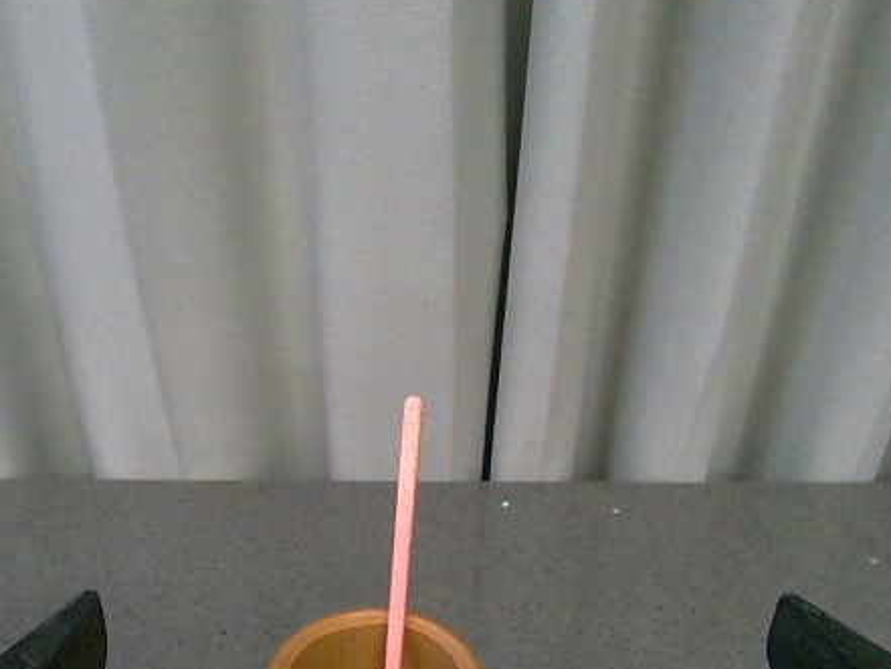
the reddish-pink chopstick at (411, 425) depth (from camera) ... 31 cm
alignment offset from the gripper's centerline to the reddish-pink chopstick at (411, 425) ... 1 cm right, 8 cm down
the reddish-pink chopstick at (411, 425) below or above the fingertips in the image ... above
